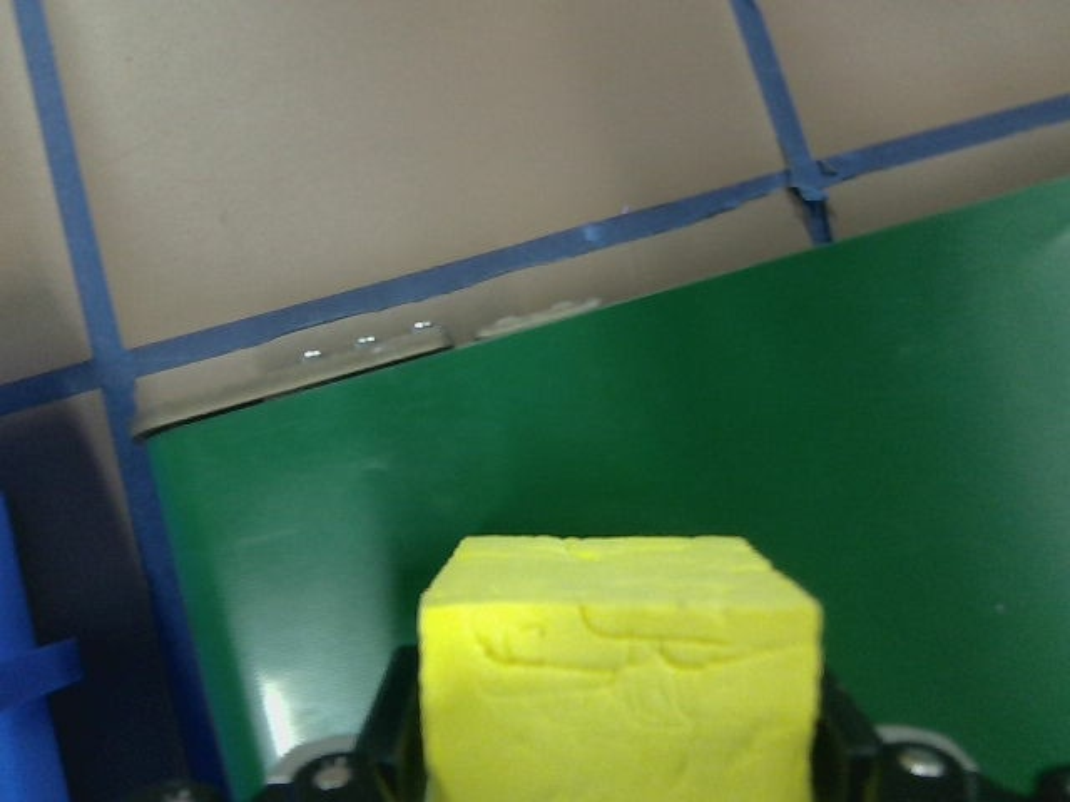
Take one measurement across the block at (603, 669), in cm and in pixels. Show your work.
Actual size: about 6.6 cm
Edge pixels: (420, 669), (821, 669)
Size in pixels = 821 - 420 = 401 px
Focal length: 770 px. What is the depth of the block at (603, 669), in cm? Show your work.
Distance = focal length * actual size / size in pixels = 770 * 6.6 / 401 = 12.7 cm
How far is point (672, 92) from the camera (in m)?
0.267
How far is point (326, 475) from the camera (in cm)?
18.5
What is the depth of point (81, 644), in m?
0.242
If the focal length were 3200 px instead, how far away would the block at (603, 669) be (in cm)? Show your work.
Distance = focal length * actual size / size in pixels = 3200 * 6.6 / 401 = 52.7 cm
